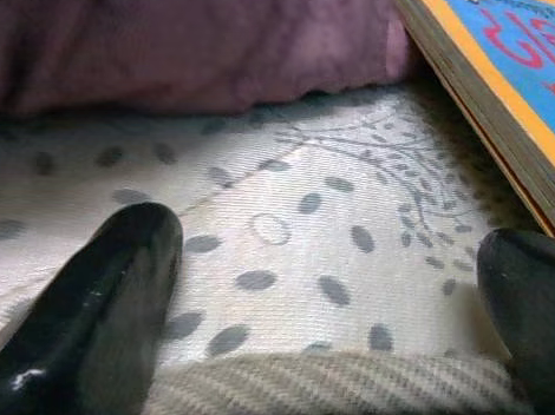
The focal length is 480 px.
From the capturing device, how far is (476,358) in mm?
89

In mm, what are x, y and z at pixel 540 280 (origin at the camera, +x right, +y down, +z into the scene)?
(43, 12, 75)

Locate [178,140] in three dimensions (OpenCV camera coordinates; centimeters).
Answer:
(-2.7, -1.8, 13.2)

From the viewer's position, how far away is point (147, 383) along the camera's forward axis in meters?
0.077

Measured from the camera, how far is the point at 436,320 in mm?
113

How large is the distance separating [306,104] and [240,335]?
9.0 centimetres

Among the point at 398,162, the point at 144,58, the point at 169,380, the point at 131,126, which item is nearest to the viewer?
the point at 169,380

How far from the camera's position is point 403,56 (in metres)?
0.177

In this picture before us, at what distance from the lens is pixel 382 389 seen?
7.8 centimetres

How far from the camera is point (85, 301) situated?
0.064 m

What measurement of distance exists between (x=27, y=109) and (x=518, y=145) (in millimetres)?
120

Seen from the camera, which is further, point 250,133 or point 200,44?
point 250,133

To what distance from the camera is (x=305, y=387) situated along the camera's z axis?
76mm

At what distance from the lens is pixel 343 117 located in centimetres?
16.2

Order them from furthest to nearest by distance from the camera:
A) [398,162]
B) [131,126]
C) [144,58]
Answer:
1. [398,162]
2. [131,126]
3. [144,58]

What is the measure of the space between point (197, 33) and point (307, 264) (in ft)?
0.189

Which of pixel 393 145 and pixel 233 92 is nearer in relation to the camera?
pixel 233 92

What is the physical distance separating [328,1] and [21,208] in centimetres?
9.4

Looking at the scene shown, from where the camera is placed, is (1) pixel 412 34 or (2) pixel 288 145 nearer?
(2) pixel 288 145

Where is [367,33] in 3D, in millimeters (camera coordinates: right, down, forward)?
(29, -55, 150)

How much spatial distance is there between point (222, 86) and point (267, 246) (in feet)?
0.146

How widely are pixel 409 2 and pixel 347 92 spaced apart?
4.1 cm

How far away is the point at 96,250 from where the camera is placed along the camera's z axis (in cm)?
7.5
